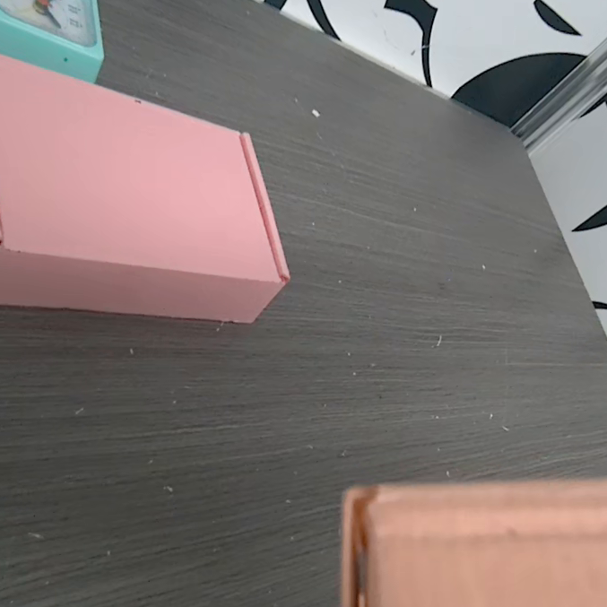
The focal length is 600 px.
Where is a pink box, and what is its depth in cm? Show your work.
Location: (111, 195)
Edge pixels: (109, 311), (125, 95)
Size in the image = √((125 − 109)² + (311 − 95)²) = 217 px
Real size ≈ 10.9 cm
Distance = focal length × real size ÷ size in the image = 600 × 10.9 ÷ 217 = 30.1 cm
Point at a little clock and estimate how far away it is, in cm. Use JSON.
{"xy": [33, 4], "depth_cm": 32.8}
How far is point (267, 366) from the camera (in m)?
0.37
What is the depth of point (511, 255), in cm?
64.5
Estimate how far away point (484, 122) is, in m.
0.75
